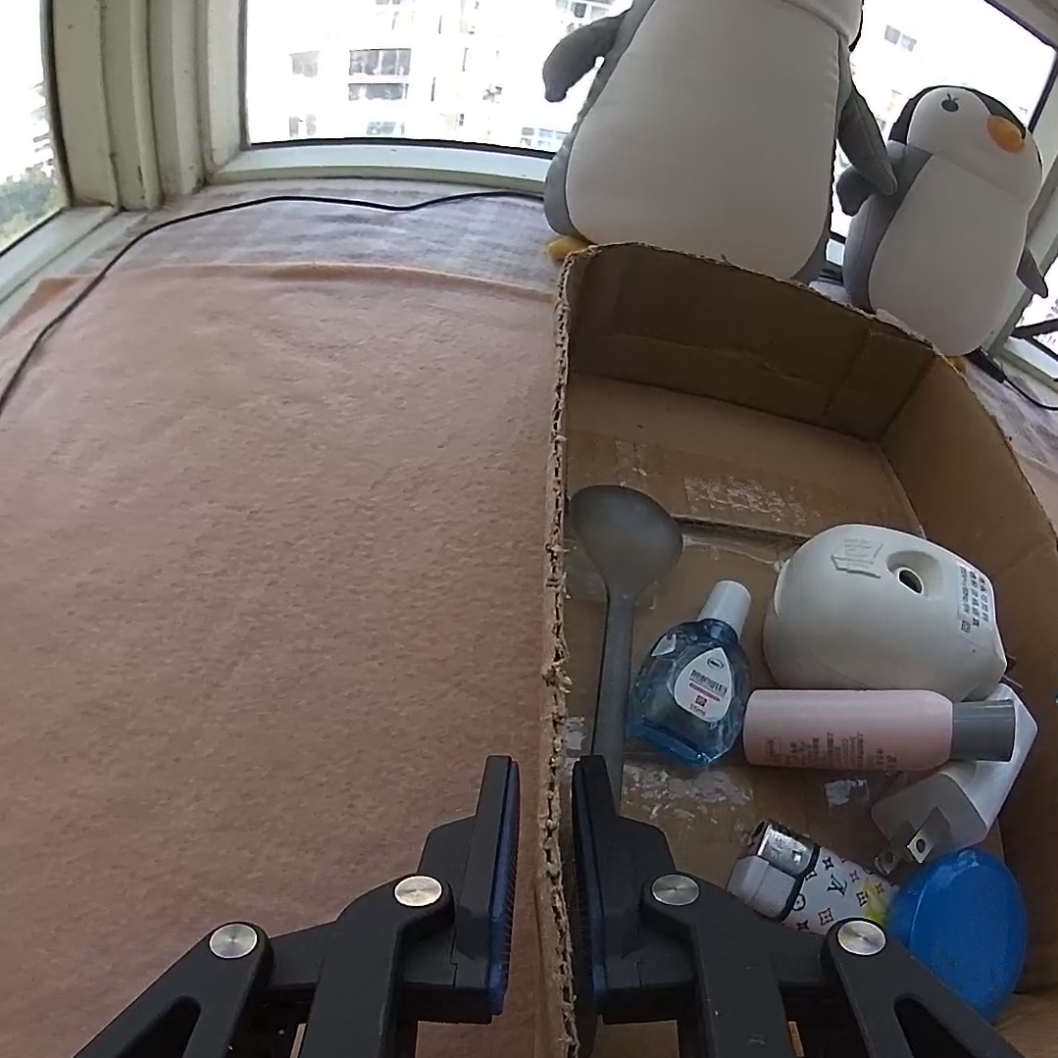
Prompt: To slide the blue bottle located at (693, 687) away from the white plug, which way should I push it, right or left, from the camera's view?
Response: left

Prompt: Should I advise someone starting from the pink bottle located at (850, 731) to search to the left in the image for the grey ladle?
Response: yes

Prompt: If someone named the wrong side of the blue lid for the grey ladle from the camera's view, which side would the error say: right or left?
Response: right

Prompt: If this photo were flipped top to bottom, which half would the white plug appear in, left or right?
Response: right

